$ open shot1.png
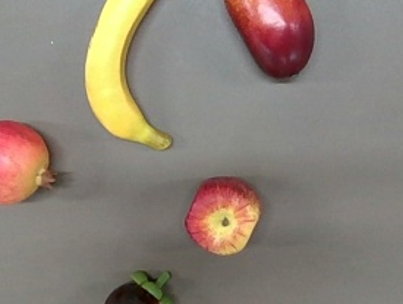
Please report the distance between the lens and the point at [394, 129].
It's 54.2cm away.
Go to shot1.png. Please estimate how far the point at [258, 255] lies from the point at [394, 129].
Close to 18.2cm.
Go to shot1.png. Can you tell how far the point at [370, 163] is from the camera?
About 55.0cm.
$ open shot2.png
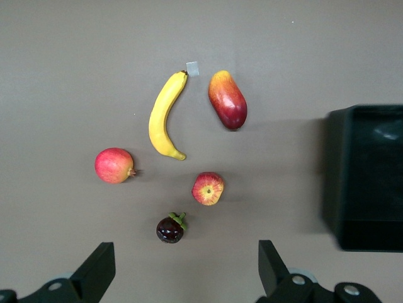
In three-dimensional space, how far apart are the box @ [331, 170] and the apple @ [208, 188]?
Approximately 26.7cm.
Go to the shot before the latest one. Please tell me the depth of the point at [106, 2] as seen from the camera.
Looks like 53.5cm.
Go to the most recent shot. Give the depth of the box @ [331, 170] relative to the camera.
The camera is 52.1cm from the box @ [331, 170].
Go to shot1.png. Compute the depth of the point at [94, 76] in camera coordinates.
Estimated at 51.5cm.
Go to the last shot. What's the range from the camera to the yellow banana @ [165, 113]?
Maybe 51.2cm.
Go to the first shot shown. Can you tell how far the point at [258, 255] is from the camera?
Close to 57.4cm.
